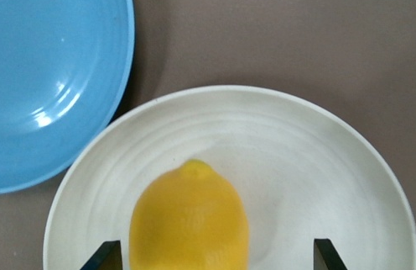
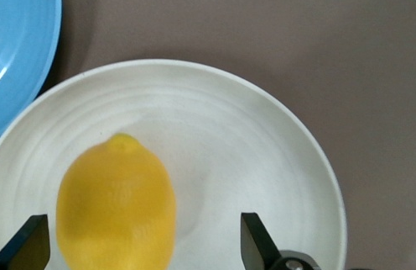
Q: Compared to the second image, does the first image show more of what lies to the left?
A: Yes.
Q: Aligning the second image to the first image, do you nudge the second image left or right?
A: Right.
